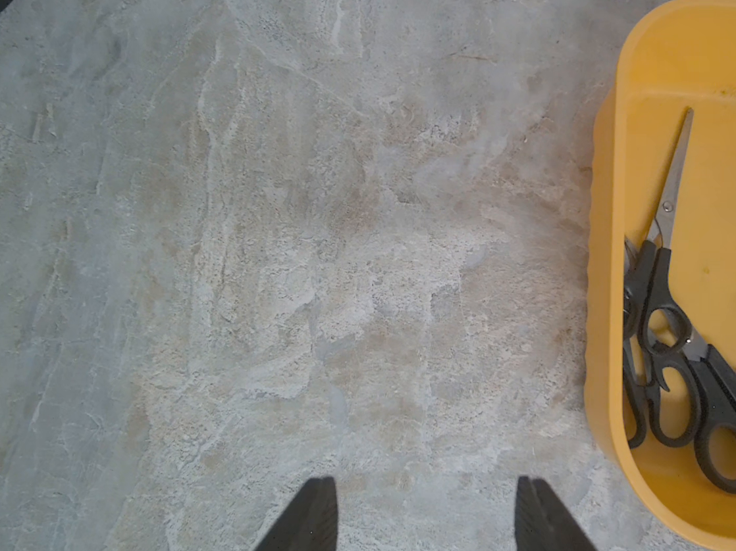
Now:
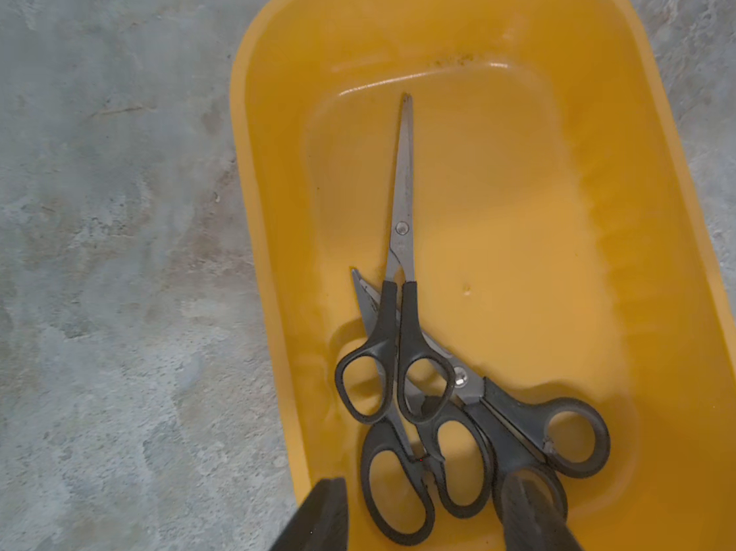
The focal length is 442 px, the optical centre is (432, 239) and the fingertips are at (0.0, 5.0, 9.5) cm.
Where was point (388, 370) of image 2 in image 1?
[632, 310]
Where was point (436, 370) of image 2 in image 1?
[670, 324]
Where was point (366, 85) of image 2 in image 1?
[664, 91]
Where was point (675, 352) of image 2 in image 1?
out of view
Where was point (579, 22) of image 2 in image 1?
out of view
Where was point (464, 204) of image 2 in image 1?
[718, 205]
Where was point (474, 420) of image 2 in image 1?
[695, 373]
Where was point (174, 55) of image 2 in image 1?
[517, 29]
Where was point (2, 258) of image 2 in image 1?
[369, 132]
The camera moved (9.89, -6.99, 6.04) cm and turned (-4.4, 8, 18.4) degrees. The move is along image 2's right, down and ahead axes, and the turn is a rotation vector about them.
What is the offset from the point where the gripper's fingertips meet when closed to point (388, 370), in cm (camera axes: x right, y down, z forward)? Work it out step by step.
Same point in image 1: (632, 310)
Lens distortion: small
With the camera's turn undone = (632, 310) rotated by (4.4, -8, -18.4) degrees = (568, 220)
Shift in x = 568 − 388 = 180 px
Pixels from centre = 568 − 432 = 136 px
Depth = (focal length × move right − pixels from centre × move ahead) ÷ shift = (442 × 9.89 − 136 × 6.04) ÷ 180 = (4371.38 − 821.44) ÷ 180 = 3549.94 ÷ 180 = 19.7 cm
Right of the camera ≈ -1.9 cm
Down from the camera ≈ 5.5 cm
From the fingertips = (right, down, depth) − fingertips = (-1.9, 5.5, 19.7) − (0.0, 5.0, 9.5) = (-1.9, 0.5, 10.2) cm
Would the fingertips close on that exact spot? no
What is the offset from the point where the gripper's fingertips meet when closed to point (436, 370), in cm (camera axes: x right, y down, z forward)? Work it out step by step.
Same point in image 1: (670, 324)
Lens distortion: small
With the camera's turn undone = (670, 324) rotated by (4.4, -8, -18.4) degrees = (603, 221)
Shift in x = 603 − 436 = 167 px
Pixels from centre = 603 − 432 = 171 px
Depth = (focal length × move right − pixels from centre × move ahead) ÷ shift = (442 × 9.89 − 171 × 6.04) ÷ 167 = (4371.38 − 1032.84) ÷ 167 = 3338.54 ÷ 167 = 20.0 cm
Right of the camera ≈ 0.2 cm
Down from the camera ≈ 5.5 cm
From the fingertips = (right, down, depth) − fingertips = (0.2, 5.5, 20.0) − (0.0, 5.0, 9.5) = (0.2, 0.5, 10.5) cm
Would the fingertips close on that exact spot? no
